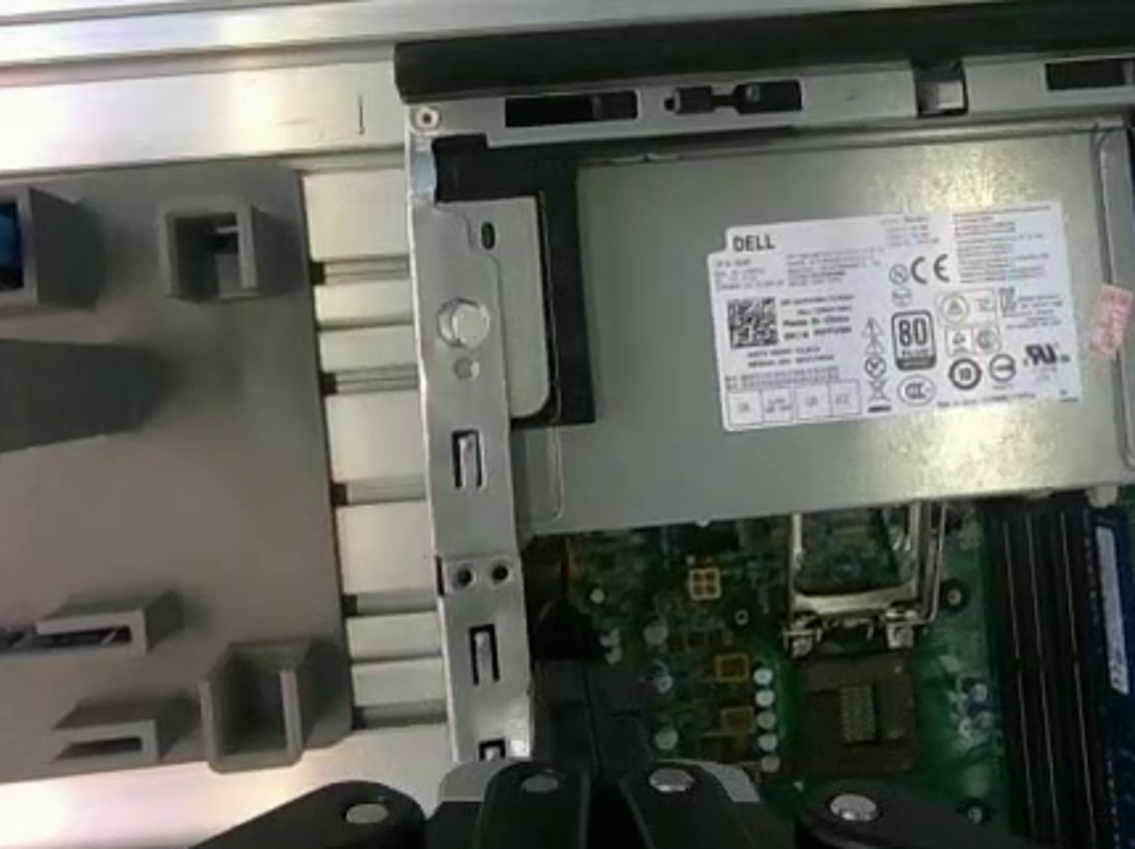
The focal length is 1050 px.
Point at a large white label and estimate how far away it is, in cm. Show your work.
Pixel: (911, 310)
Endpoints: (715, 331), (1068, 298)
Apparent size = √((1068 - 715)² + (331 - 298)²) = 355 px
Physical size ≈ 7.6 cm
Distance from the camera = focal length × physical size / apparent size = 1050 × 7.6 / 355 = 22.5 cm
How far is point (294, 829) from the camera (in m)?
0.103
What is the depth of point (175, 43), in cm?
37.9
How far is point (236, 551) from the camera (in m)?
0.367
